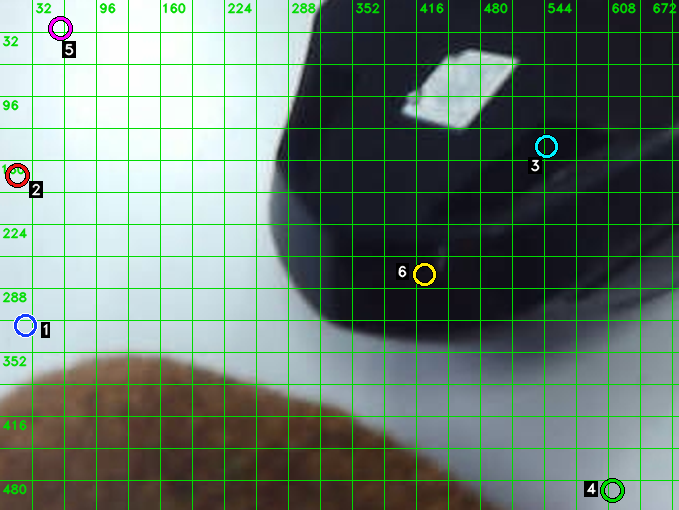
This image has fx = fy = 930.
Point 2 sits 15.6 cm from the camera.
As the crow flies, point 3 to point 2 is 9.9 cm.
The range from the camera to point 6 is 9.3 cm.
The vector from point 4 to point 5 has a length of 12.5 cm.
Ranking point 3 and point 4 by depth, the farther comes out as point 4.
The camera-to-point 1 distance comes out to 14.1 cm.
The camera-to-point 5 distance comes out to 17.3 cm.
